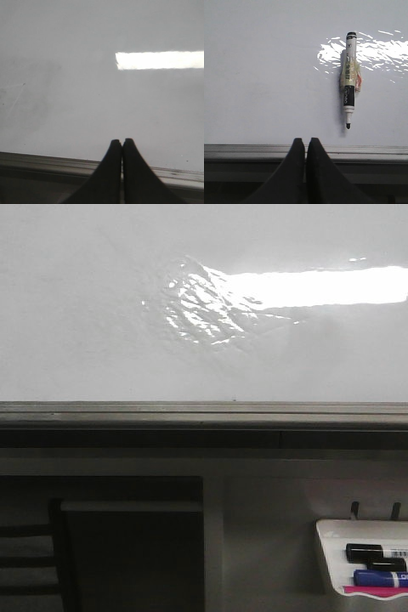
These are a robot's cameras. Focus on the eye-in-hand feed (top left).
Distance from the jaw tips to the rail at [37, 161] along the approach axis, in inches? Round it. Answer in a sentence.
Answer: The approach-axis offset between the TCP and the rail at [37, 161] is 5 in.
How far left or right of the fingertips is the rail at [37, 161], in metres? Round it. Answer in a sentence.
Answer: The side offset from the fingertips to the rail at [37, 161] works out to 0.11 m to the left.
